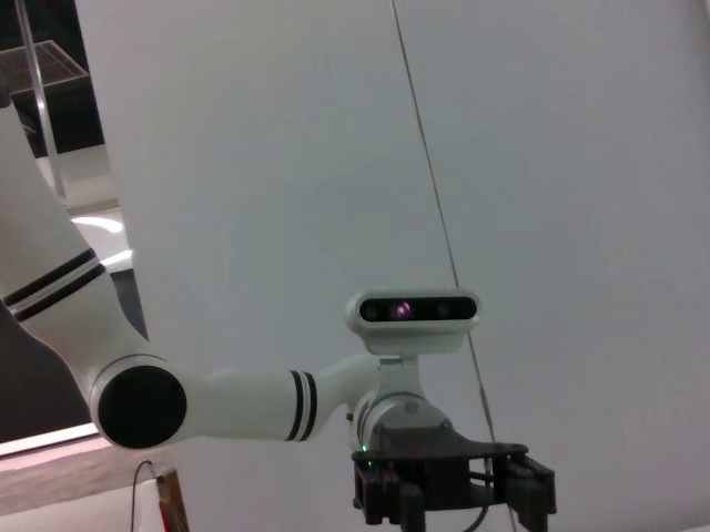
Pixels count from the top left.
### Which is farther from the spot the photo was taken from, pixel [140, 388] or pixel [350, 343]? Tell me briefly.
I'd go with pixel [350, 343].

### how far between pixel [155, 302] and pixel [545, 239]
I need it in metres. No need to be exact. Tell me briefly.
~0.53 meters

### How far does the camera sit from pixel [686, 137], in metres? No need to be exact. Tell me briefly.
About 0.90 meters from the camera.

### What's the distance from my viewpoint to pixel [246, 477], in metres? No need to be exact. Tell me briefly.
Approximately 0.87 meters.

### Give an estimate of the distance between pixel [140, 388] and pixel [686, 137]. I need it in metres. No need to be exact. Tell me briefly.
Looks like 0.76 meters.

### Please tell me the depth of pixel [155, 302] as seen from the camera. I need it in metres. No need to be exact. Tell me briefly.
Somewhere near 0.89 meters.

### i need the depth for pixel [545, 239]
I need it in metres. No need to be exact. Tell me briefly.
Estimated at 0.90 meters.

